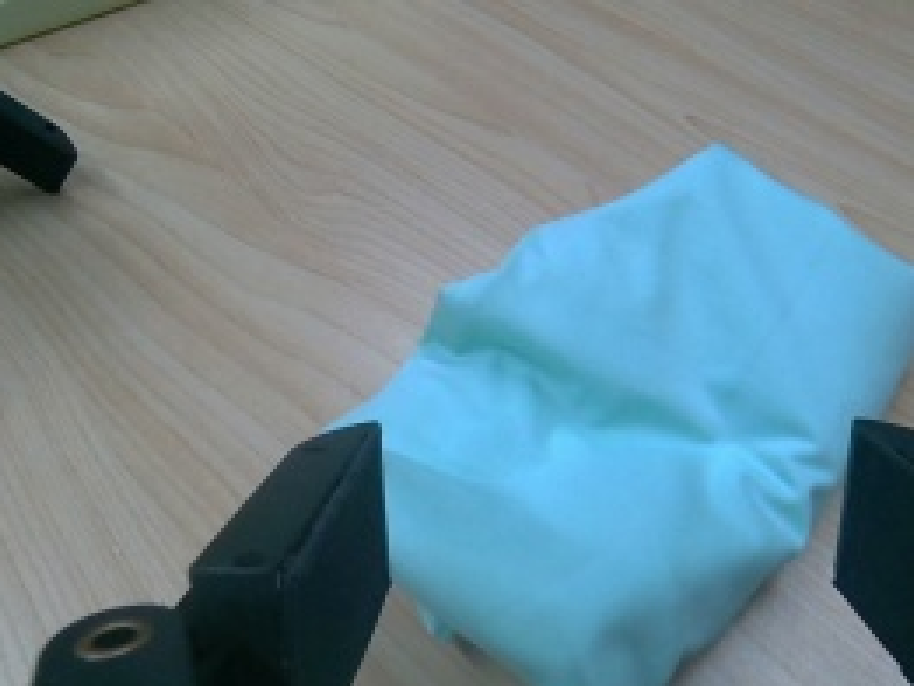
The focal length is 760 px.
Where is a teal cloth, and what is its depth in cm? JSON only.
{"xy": [621, 400], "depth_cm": 18.7}
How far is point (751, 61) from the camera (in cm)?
33.8
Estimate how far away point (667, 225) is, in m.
0.191
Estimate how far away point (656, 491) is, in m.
0.173
